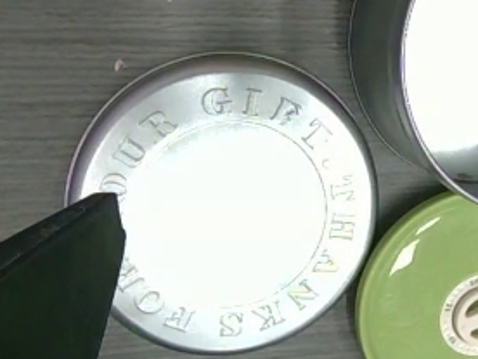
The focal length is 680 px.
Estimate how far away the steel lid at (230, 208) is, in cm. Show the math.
Actual span ≈ 12.9 cm
Endpoints: (170, 65), (284, 335)
Apparent span = √((284 - 170)² + (335 - 65)²) = 293 px
Depth = focal length × actual span / apparent span = 680 × 12.9 / 293 = 29.9 cm
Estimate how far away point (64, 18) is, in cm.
26.9
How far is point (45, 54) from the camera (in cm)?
27.0
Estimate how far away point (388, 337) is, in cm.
31.8
